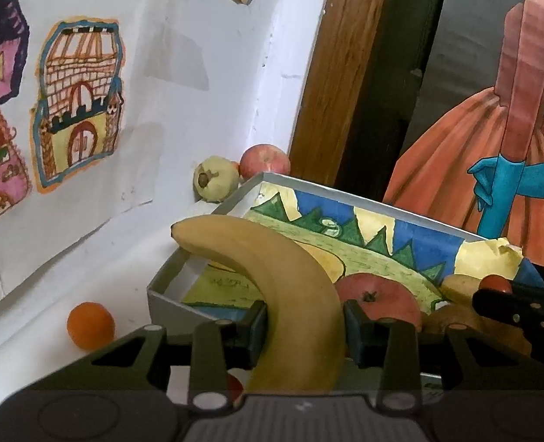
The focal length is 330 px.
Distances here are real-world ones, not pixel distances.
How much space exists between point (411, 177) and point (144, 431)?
695 mm

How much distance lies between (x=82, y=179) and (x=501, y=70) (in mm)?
727

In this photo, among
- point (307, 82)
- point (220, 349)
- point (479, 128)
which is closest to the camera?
point (220, 349)

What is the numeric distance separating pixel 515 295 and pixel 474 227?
0.576m

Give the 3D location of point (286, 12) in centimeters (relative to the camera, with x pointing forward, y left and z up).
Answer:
(39.8, -1.4, 30.2)

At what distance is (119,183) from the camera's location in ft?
0.794

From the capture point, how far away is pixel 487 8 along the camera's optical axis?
443 mm

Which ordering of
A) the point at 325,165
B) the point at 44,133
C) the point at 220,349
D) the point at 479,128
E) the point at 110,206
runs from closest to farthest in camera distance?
1. the point at 220,349
2. the point at 44,133
3. the point at 110,206
4. the point at 325,165
5. the point at 479,128

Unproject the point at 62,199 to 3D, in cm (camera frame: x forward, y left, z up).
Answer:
(18.0, 13.9, 1.5)

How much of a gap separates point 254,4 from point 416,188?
507 millimetres

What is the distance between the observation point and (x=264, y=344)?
129 mm

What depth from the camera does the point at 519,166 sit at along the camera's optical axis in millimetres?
549

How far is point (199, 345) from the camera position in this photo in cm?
8.8

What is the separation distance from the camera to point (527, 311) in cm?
13.1

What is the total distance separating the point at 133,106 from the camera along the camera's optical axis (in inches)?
8.76

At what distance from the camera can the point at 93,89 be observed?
17.7cm

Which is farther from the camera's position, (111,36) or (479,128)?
(479,128)

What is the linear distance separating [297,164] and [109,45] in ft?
1.121

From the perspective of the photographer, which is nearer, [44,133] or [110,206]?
[44,133]

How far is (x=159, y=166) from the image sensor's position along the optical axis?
0.293m

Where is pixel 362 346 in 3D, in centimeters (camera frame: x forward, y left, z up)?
(10.1, -3.0, -4.3)

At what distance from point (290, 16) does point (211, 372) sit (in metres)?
0.467

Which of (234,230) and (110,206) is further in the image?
(110,206)
